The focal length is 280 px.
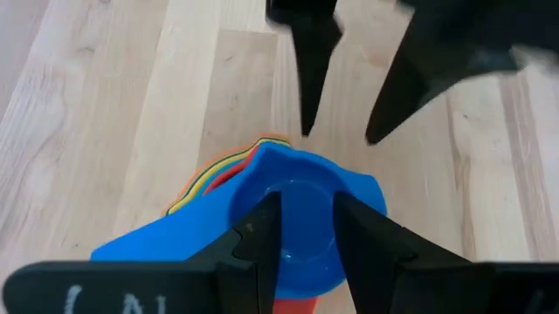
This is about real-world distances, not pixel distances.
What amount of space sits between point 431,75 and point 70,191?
0.225 metres

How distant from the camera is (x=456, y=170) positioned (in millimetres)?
206

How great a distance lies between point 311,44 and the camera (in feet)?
0.384

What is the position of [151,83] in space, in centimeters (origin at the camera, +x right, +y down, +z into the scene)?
(-9.9, -5.8, 21.3)

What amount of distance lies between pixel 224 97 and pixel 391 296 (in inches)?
7.21

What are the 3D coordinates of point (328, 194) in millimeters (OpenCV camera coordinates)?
(20, 15, 120)

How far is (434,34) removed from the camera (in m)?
0.132

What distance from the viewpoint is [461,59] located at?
0.117 meters

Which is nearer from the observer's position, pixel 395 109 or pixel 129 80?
pixel 395 109

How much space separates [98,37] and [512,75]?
341 millimetres

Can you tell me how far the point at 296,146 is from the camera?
8.08 inches

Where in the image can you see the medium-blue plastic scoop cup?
(300, 214)

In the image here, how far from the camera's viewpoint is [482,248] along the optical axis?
190mm

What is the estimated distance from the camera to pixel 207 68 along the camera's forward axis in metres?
0.220

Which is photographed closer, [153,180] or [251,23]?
[153,180]

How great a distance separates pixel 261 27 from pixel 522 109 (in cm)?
22.3

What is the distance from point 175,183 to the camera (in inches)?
7.54

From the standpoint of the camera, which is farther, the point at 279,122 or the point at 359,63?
the point at 359,63
